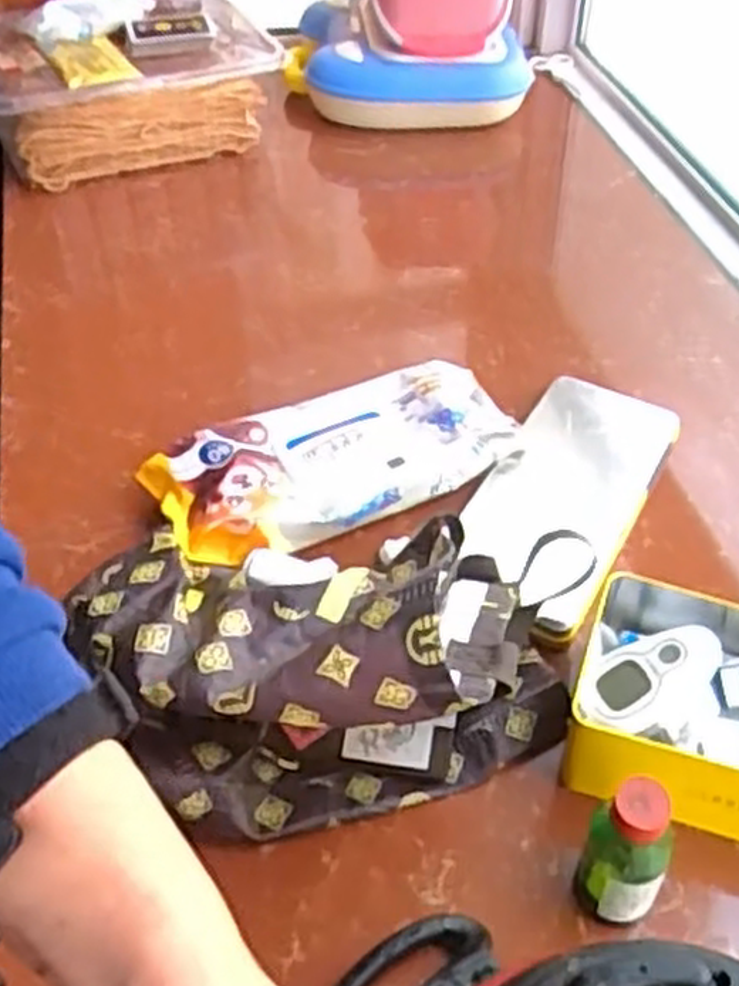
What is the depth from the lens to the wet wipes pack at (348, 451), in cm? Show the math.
Edge pixels: (164, 518), (506, 414)
Physical size across the view ≈ 28.1 cm
Size in pixels = √((506 − 164)² + (518 − 414)²) = 357 px
Focal length ≈ 1010 px
Depth = focal length × physical size ÷ size in pixels = 1010 × 28.1 ÷ 357 = 79.5 cm
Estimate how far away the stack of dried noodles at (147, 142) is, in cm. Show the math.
Edge pixels: (6, 158), (264, 103)
Physical size across the view ≈ 29.8 cm
Size in pixels = √((264 − 6)² + (158 − 103)²) = 264 px
Depth = focal length × physical size ÷ size in pixels = 1010 × 29.8 ÷ 264 = 114.0 cm
